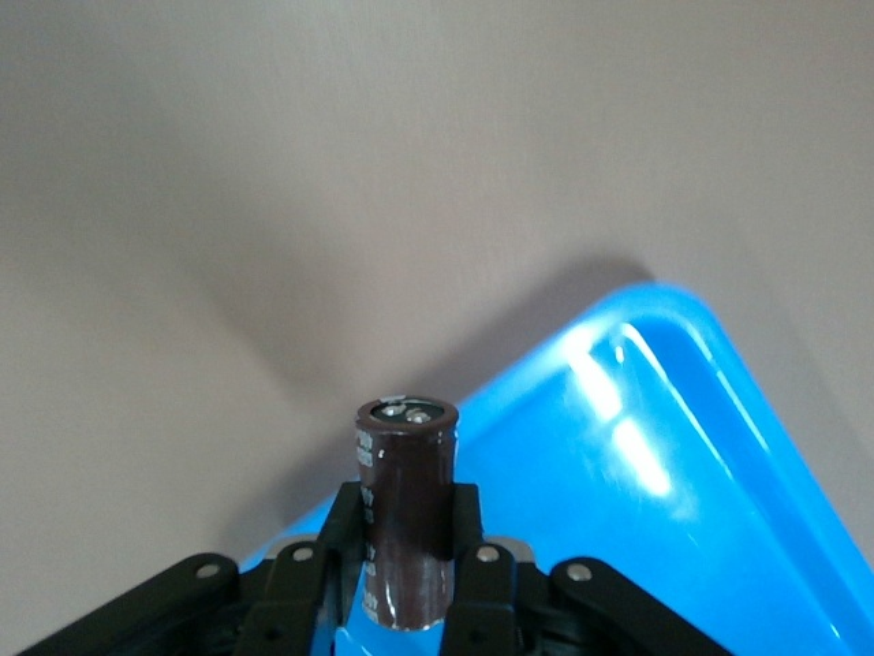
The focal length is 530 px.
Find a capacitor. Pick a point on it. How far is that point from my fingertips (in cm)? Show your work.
Where the fingertips would meet: pixel (408, 534), depth: about 16.4 cm
Capacitor: pixel (404, 433), depth: about 13.7 cm
Ahead = object depth - fingertip depth = 13.7 - 16.4 = -2.7 cm
Right of the fingertips: about 0.1 cm
Down from the fingertips: about -3.6 cm
Distance = sqrt(ahead^2 + right^2 + down^2) = sqrt((-2.7)^2 + 0.1^2 + (-3.6)^2) = 4.5 cm
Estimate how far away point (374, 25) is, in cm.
21.7
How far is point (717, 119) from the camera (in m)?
0.24
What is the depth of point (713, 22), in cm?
22.7
